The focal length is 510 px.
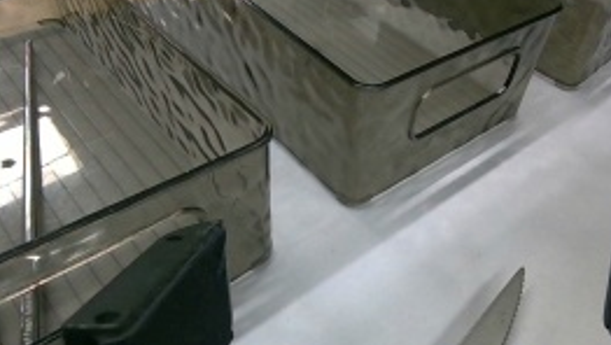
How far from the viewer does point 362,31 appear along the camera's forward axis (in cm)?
39.1

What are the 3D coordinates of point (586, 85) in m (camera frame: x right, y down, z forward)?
(0.208, -0.066, 0.355)

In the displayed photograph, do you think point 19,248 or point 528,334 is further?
point 528,334

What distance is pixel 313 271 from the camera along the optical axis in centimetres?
23.7

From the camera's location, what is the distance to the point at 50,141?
0.295 m

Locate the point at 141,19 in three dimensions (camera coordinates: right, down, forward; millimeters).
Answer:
(-74, -69, 250)

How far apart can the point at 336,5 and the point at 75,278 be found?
28.8 cm

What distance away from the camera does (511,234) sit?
25.3 centimetres

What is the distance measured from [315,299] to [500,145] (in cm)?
15.8

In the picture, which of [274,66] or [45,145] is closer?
[274,66]

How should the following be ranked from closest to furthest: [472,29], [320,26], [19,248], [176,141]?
[19,248]
[176,141]
[472,29]
[320,26]

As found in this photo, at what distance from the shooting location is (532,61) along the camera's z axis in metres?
0.289

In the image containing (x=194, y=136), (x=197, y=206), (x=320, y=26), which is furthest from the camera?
(x=320, y=26)

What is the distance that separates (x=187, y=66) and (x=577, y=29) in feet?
0.836

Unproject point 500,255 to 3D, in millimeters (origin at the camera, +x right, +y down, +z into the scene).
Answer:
(99, 42, 244)

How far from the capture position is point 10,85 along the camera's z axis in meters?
0.330

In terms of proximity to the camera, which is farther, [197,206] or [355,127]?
[355,127]

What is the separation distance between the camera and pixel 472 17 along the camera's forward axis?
329 millimetres

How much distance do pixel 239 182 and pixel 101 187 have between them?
111mm

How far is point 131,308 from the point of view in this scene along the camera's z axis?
70mm

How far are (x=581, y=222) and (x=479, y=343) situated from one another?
113 millimetres

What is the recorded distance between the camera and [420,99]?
0.237 m

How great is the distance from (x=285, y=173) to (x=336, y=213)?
39mm
